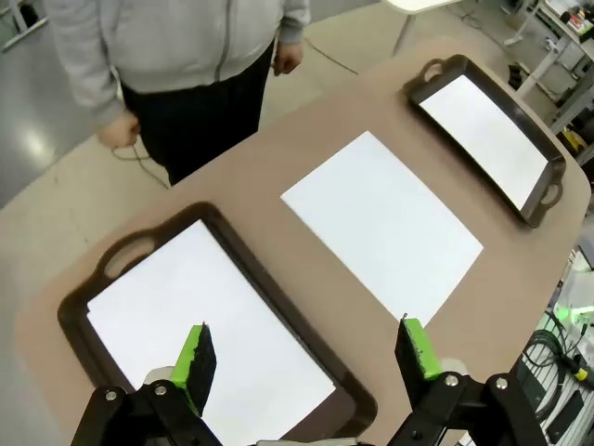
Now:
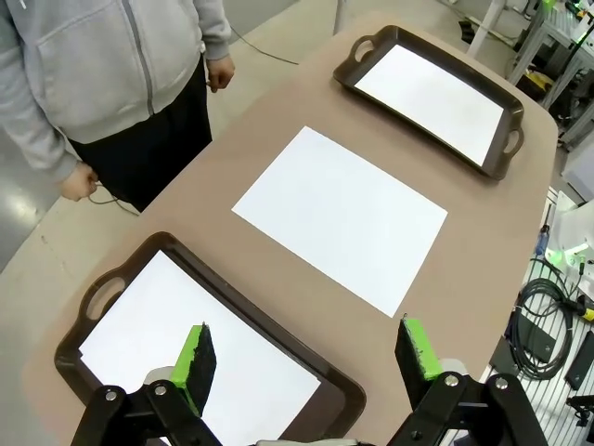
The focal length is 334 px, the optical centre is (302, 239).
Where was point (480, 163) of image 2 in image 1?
[519, 207]
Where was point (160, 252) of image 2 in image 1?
[199, 222]
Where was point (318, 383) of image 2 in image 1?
[333, 388]
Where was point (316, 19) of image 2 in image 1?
[372, 30]
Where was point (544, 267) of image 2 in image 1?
[550, 320]
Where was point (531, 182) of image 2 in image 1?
[559, 237]
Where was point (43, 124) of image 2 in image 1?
[102, 60]
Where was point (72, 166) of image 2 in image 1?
[119, 113]
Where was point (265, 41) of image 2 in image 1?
[320, 39]
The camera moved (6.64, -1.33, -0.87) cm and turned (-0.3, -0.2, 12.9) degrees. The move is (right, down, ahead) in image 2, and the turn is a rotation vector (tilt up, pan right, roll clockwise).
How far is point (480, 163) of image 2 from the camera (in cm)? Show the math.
Same point in image 1: (519, 207)
Lens distortion: too large to triangulate
Depth by eye ≈ 59.0 cm
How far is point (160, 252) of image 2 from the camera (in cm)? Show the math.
Same point in image 1: (199, 222)
Lens distortion: too large to triangulate
Depth by eye ≈ 48.8 cm
